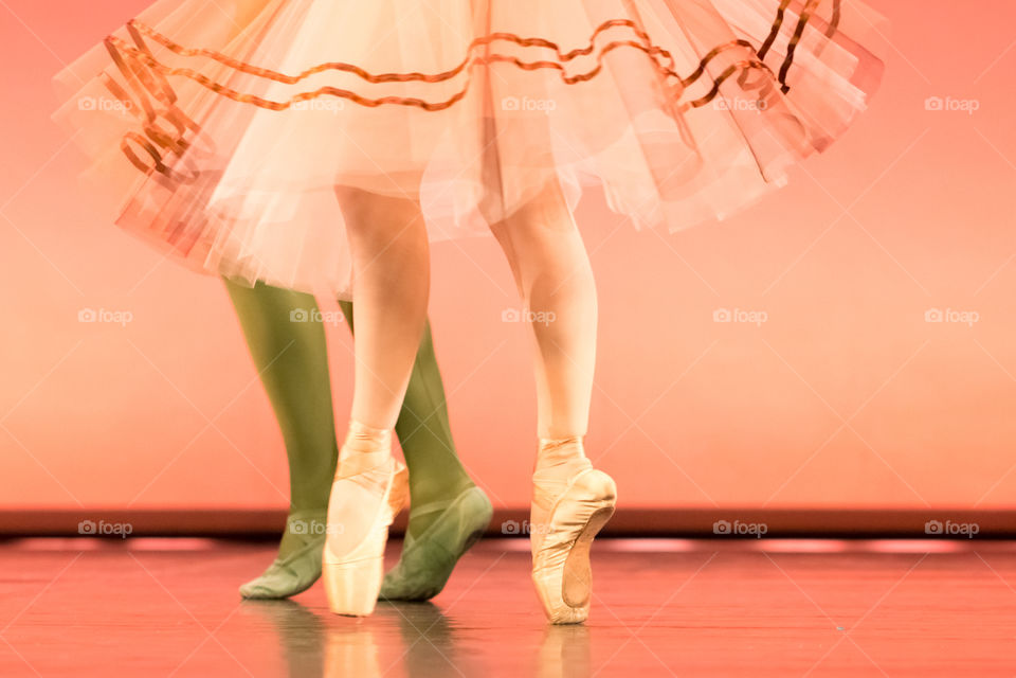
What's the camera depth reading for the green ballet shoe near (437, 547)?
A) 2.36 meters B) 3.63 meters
A) 2.36 meters

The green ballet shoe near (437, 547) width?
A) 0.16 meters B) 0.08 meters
B) 0.08 meters

